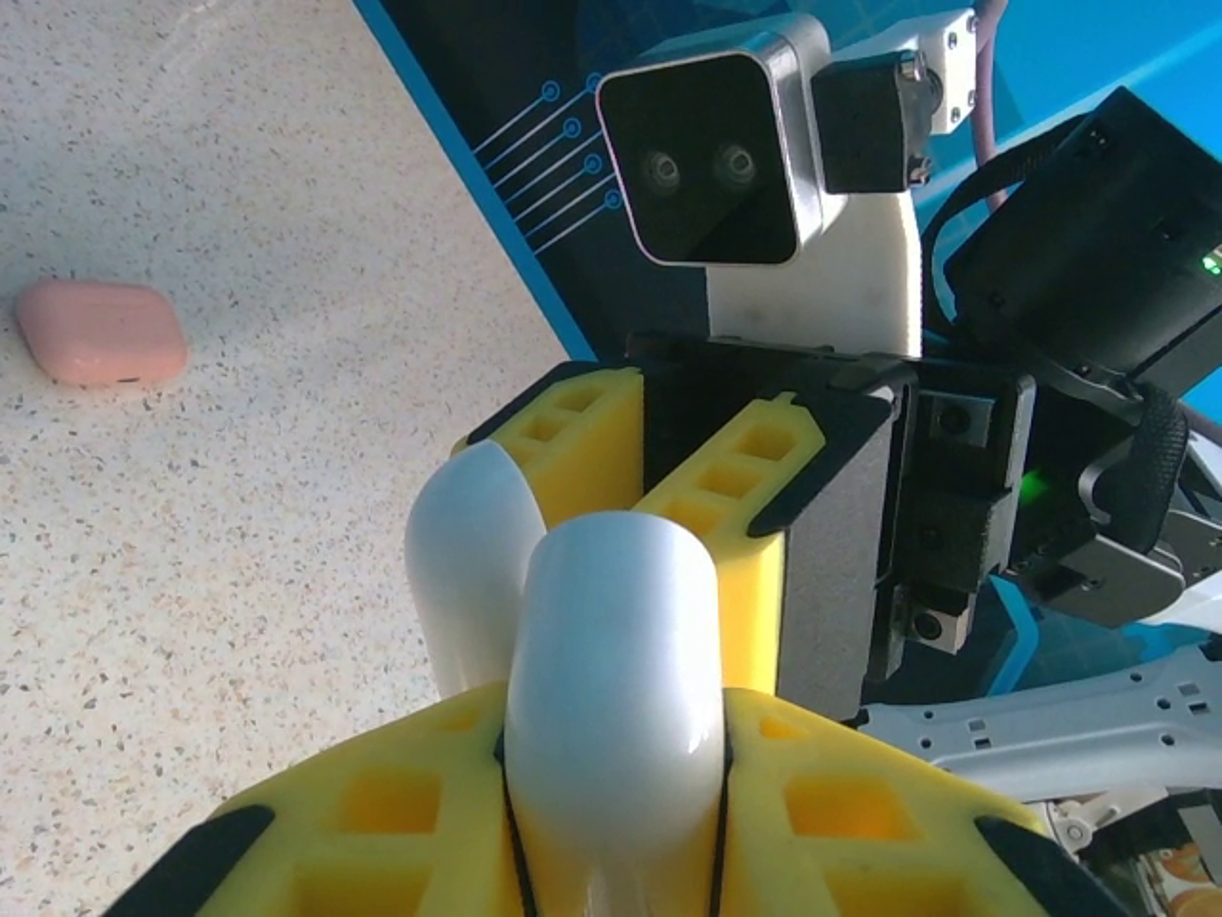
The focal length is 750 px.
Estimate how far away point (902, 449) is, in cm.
14.5
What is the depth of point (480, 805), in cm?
6.1
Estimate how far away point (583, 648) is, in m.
0.065
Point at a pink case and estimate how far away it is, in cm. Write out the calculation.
Position in the image: (90, 333)
Edges: (102, 283), (102, 384)
Apparent span = 384 - 283 = 101 px
Real span ≈ 4.3 cm
Depth = focal length * real span / apparent span = 750 * 4.3 / 101 = 31.9 cm
